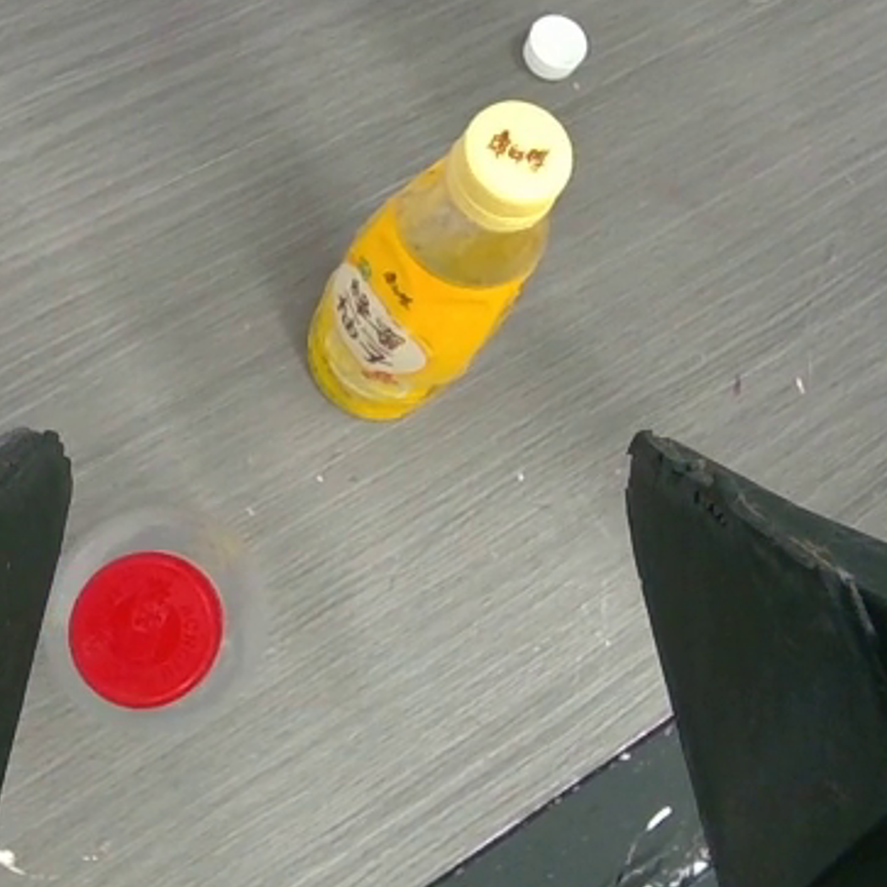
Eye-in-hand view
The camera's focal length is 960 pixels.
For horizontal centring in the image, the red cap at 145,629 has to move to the right.
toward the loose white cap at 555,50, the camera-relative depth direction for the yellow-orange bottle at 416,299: farther
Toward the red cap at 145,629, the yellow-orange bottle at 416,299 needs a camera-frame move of 9.7 centimeters left, 11.8 centimeters down and 4.9 centimeters forward.
